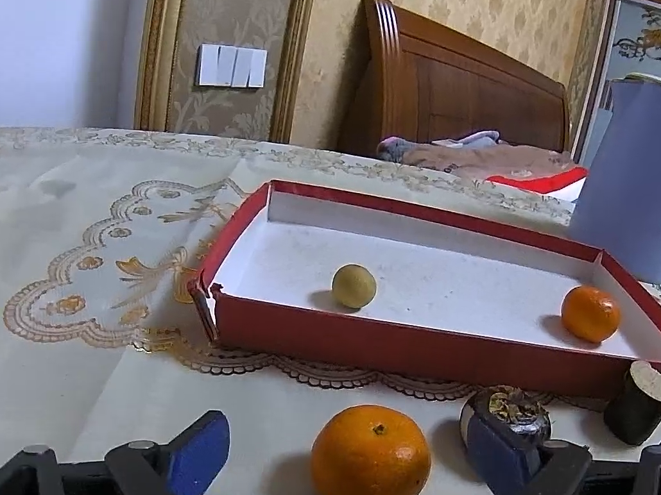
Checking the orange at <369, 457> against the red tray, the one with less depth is the orange.
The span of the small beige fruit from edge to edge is 2.6 cm.
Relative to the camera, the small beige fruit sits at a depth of 28.3 cm.
